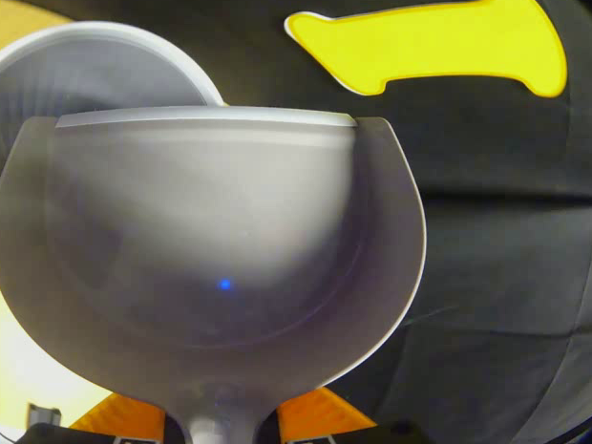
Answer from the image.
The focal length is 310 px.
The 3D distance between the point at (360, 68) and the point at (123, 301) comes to 14.4 inches.
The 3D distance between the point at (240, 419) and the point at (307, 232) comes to 4.2 inches.
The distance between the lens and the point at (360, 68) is 12.8 inches.
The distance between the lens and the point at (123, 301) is 5.0 inches.
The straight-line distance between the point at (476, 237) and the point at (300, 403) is 21.6 inches.
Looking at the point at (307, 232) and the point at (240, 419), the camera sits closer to the point at (240, 419).
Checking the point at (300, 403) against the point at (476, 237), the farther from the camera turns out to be the point at (476, 237).
